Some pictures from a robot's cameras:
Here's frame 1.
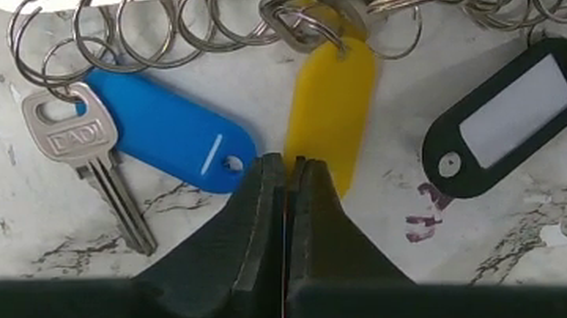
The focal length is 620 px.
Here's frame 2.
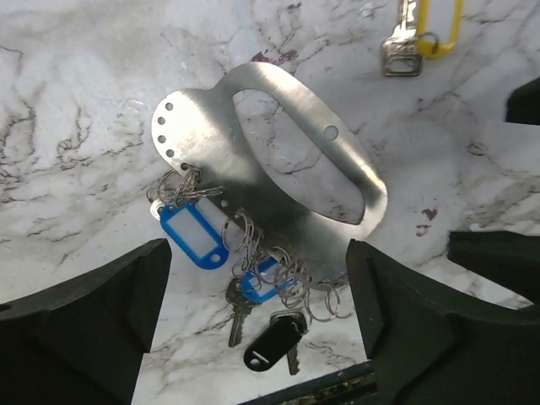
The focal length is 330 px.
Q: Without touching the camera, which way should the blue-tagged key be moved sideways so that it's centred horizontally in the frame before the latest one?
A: Right.
